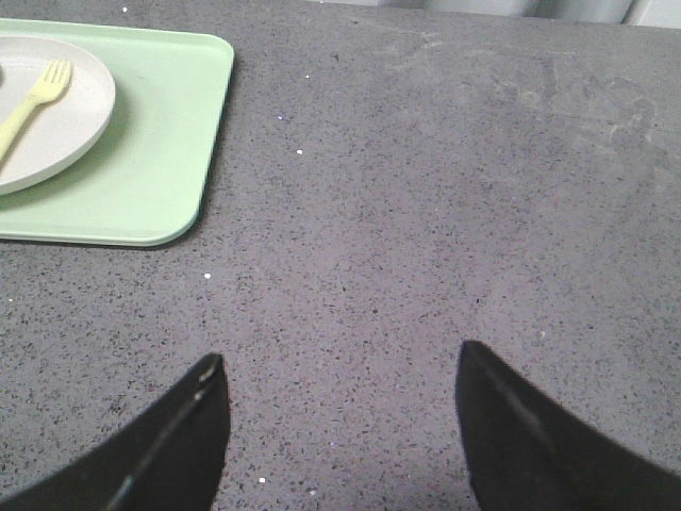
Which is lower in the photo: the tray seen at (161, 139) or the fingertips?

the fingertips

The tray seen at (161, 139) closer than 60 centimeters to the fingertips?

yes

